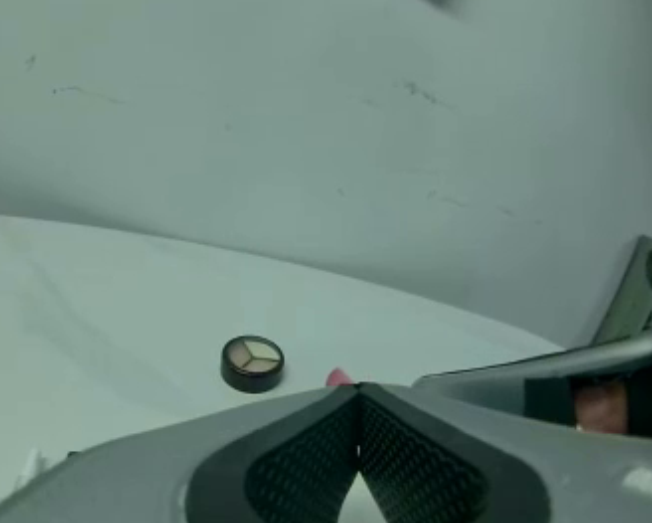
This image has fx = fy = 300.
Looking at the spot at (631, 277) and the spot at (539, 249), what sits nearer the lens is the spot at (539, 249).
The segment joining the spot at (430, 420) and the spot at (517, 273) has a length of 66.3 centimeters.
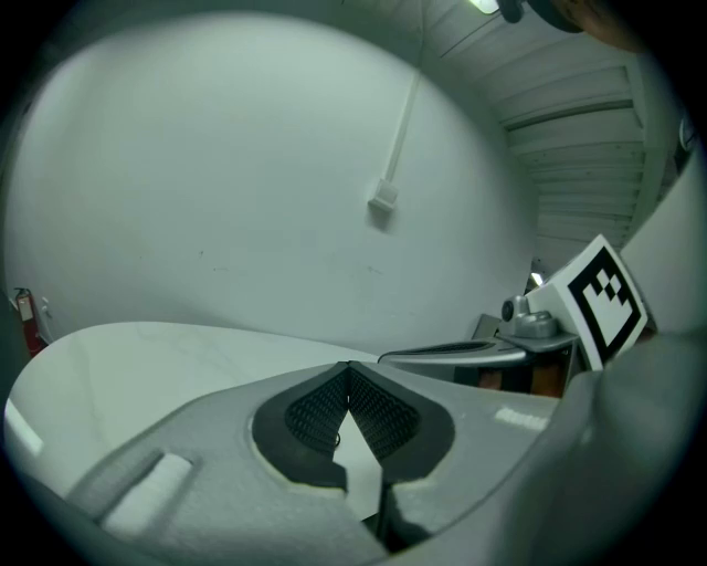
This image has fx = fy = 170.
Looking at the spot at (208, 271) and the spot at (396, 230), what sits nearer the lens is the spot at (208, 271).
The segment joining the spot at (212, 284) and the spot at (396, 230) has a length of 67.5 centimeters.
